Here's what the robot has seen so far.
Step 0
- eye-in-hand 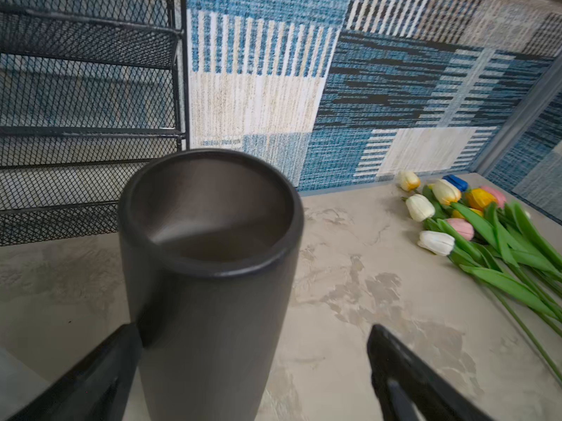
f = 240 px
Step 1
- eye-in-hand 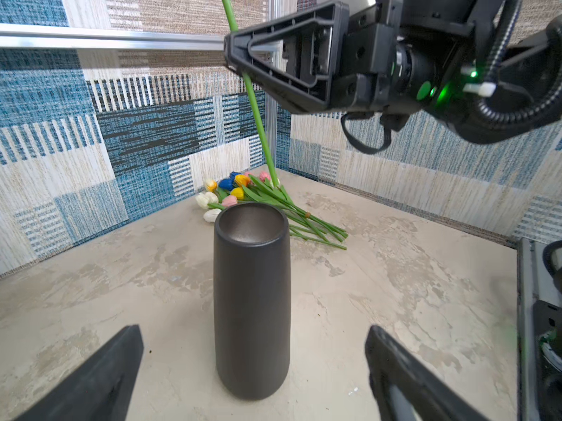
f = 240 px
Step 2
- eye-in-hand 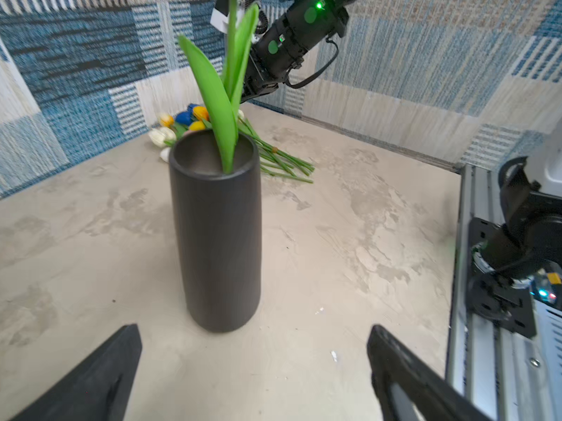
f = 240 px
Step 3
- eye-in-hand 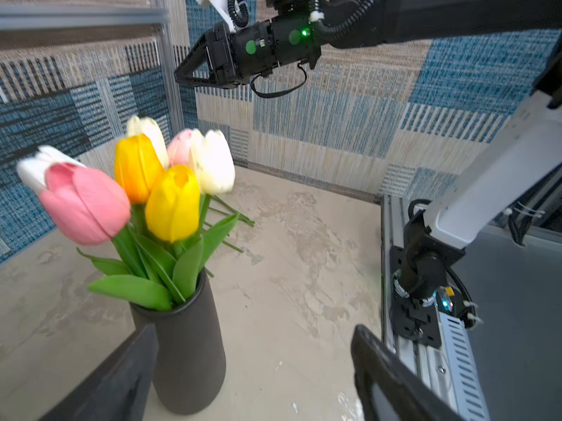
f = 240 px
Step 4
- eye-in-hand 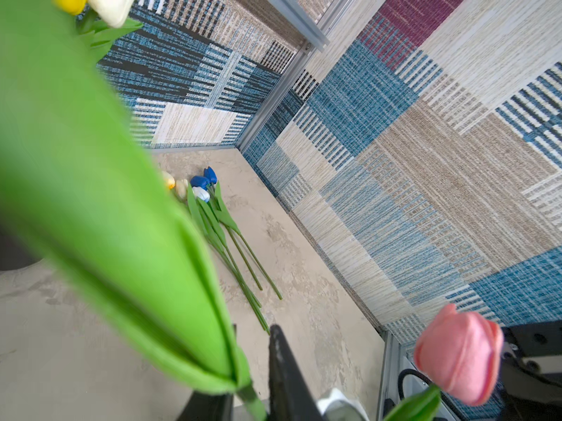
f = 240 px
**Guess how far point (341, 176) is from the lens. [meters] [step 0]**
Maybe 0.538 metres.

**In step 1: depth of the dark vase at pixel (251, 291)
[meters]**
About 0.209 metres.

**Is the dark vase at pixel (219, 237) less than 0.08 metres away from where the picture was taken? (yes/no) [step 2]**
no

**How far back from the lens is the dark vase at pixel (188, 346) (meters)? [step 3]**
0.218 metres, roughly.

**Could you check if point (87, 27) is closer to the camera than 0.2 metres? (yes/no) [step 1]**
no

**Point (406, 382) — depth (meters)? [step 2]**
Point (406, 382) sits about 0.080 metres away.

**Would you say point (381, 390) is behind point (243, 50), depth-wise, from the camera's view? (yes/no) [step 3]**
no

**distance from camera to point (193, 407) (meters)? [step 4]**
I'd estimate 0.058 metres.

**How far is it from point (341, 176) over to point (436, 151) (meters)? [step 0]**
My estimate is 0.264 metres.

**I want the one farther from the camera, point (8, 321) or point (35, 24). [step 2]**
Point (35, 24) is the farther one.

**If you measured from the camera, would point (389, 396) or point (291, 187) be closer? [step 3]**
Point (389, 396) is the nearer one.

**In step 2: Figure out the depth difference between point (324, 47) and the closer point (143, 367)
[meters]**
Just about 0.395 metres.

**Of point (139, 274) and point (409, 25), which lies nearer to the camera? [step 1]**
Point (409, 25) sits closer.

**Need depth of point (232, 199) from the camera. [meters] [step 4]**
Point (232, 199) sits about 0.621 metres away.

